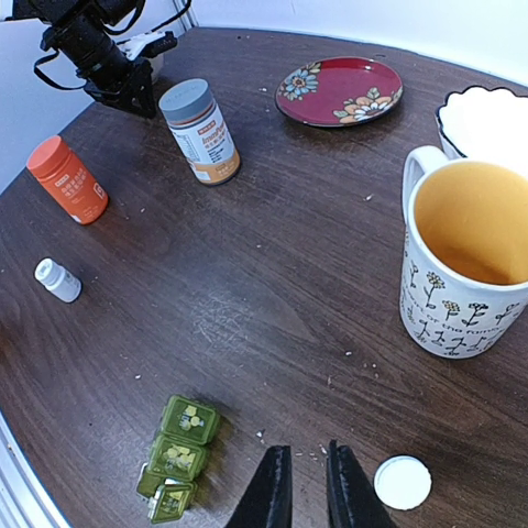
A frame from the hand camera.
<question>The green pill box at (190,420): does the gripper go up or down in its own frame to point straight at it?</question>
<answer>Down.</answer>
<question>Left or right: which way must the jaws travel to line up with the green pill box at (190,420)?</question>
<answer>Left.</answer>
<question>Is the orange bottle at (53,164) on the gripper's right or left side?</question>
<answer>Left.</answer>
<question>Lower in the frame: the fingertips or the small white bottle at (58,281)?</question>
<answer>The fingertips.</answer>
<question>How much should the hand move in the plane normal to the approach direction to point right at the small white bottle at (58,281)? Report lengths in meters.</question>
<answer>Left by 0.251 m / down by 0.062 m.</answer>
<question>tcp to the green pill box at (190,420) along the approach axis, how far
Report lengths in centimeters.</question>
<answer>10.3 cm.</answer>
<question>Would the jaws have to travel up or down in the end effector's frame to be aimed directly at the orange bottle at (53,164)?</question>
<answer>Up.</answer>
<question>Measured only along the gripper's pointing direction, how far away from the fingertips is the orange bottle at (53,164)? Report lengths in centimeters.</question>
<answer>28.1 cm.</answer>
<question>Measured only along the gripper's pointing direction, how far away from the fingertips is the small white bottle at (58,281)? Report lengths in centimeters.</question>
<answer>22.7 cm.</answer>
